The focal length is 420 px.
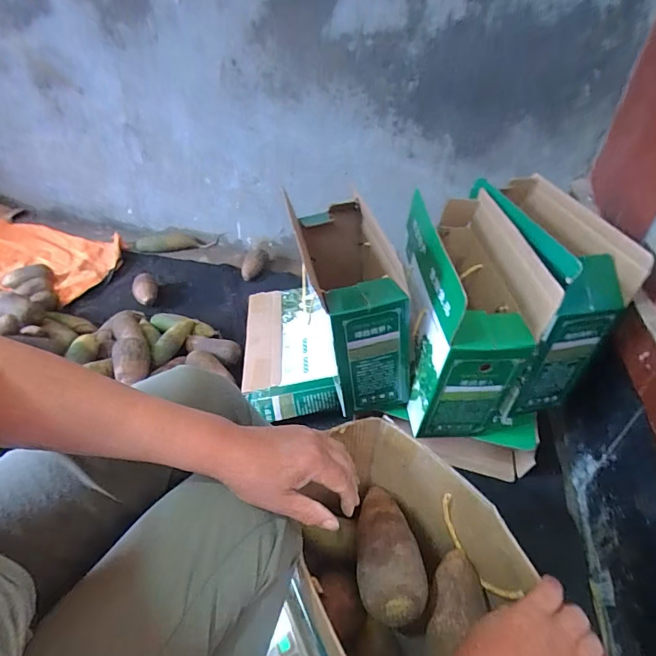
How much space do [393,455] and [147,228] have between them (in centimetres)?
124.7

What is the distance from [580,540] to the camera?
0.743 meters

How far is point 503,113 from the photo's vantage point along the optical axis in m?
1.036

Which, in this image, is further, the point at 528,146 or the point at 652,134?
the point at 528,146

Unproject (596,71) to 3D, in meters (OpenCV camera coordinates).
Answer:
(0.605, -0.578, 0.940)

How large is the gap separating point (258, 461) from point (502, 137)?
1.074 m

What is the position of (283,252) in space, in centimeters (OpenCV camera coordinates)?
(-14.9, -25.2, 140.1)

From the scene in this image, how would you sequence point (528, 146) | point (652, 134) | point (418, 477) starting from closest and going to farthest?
point (418, 477) → point (652, 134) → point (528, 146)

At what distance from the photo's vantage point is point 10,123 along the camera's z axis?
4.074 ft

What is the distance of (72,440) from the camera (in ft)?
1.090

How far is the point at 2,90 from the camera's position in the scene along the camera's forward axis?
117.8cm

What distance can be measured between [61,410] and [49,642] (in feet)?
0.510

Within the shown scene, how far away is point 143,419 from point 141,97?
1.116m

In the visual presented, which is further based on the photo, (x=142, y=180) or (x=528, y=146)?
(x=142, y=180)

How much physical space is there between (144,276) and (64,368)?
39.23 inches

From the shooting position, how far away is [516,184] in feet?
2.684

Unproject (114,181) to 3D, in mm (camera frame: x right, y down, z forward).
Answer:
(-688, -471, 1346)

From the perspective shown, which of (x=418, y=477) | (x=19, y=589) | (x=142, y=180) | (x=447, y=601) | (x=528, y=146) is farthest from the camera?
(x=142, y=180)

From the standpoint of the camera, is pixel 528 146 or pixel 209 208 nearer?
pixel 528 146

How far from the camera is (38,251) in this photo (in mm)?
1340

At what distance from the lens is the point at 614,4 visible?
83.4cm

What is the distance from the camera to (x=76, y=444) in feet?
1.106

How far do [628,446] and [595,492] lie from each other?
135 mm
